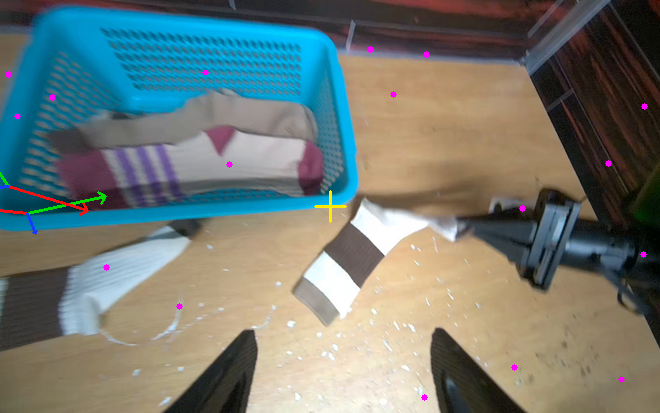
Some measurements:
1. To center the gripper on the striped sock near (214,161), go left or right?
left
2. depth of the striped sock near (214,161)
326 millimetres
